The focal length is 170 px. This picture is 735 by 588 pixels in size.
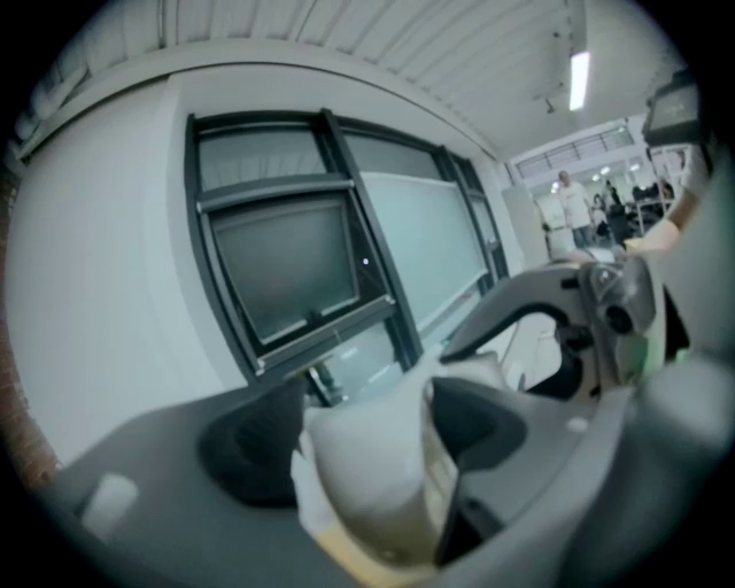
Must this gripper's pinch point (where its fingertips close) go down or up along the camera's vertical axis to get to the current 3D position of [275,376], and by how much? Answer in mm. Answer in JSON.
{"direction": "down", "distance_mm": 322}

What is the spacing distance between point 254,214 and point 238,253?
224mm

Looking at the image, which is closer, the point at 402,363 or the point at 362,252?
the point at 362,252

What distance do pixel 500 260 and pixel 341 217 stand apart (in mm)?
2675

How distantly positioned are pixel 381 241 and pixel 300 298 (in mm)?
620

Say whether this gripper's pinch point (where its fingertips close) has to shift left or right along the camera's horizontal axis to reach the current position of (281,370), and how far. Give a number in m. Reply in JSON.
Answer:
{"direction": "left", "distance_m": 0.406}

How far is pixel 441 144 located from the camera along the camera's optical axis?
1.725 m

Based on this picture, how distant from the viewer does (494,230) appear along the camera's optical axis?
233.5cm

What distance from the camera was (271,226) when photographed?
0.858 metres

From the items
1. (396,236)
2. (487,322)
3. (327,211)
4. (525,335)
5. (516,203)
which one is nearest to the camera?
(487,322)

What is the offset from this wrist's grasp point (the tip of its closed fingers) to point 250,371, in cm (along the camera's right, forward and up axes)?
(-51.1, 51.4, -27.9)

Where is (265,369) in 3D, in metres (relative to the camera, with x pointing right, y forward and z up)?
(-0.459, 0.675, -0.337)

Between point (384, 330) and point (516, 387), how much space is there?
1.018 meters

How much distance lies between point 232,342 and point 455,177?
264.4 cm

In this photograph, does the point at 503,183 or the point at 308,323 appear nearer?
the point at 308,323

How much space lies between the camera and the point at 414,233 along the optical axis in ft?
4.445

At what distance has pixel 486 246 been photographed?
194.4 cm

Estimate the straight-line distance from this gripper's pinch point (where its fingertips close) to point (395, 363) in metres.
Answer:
1.306

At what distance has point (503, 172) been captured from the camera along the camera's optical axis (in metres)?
2.609

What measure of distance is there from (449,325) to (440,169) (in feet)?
6.397

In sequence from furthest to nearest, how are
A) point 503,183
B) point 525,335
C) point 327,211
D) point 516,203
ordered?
point 503,183 → point 516,203 → point 525,335 → point 327,211

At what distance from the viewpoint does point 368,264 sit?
3.660 feet

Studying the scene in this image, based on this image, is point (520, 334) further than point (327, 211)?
Yes

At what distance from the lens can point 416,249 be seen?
1.350m

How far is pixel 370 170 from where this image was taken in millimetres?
1279

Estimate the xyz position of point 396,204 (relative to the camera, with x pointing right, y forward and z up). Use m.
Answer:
(0.227, 1.283, 0.713)

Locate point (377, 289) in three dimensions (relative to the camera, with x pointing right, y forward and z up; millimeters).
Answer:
(59, 1140, 27)
